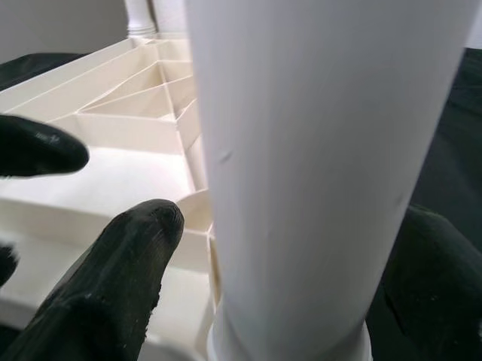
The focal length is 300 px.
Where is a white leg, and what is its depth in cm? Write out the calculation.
Pixel: (141, 26)
Endpoints: (128, 19), (150, 17)
Size in pixels = sqrt((150 - 128)^2 + (19 - 17)^2) = 22 px
Real size: about 3.7 cm
Depth = focal length * real size / size in pixels = 300 * 3.7 / 22 = 50.5 cm
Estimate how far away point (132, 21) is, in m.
0.504
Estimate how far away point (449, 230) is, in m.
0.070
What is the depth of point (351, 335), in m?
0.071
